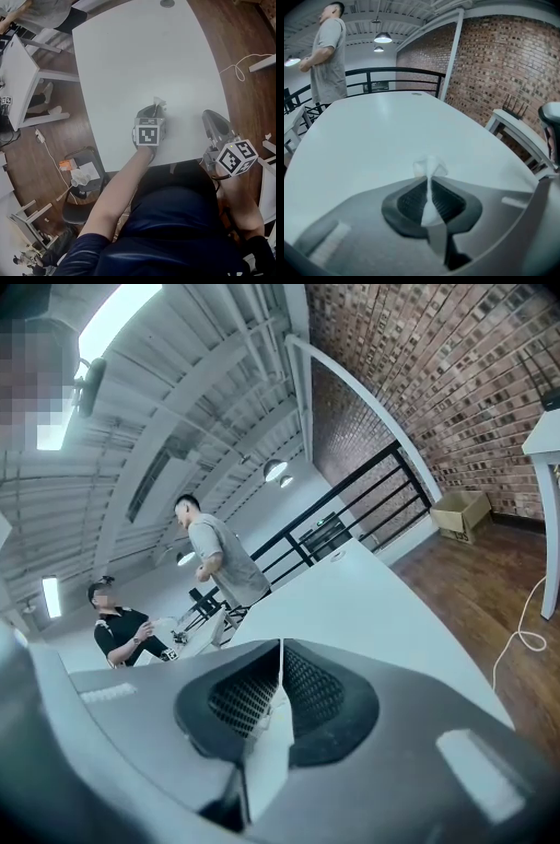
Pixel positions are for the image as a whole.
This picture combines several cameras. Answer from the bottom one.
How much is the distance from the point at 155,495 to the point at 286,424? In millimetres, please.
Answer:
It's about 3105 millimetres.
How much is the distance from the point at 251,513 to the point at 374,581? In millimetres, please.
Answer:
It's about 4931 millimetres.
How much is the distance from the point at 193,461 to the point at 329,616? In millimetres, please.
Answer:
It's about 2576 millimetres.
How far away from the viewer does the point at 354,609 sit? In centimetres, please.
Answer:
It's 28.9 centimetres away.
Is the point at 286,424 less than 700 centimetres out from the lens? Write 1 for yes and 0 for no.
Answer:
1
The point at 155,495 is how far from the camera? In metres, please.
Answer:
Roughly 1.999 metres.
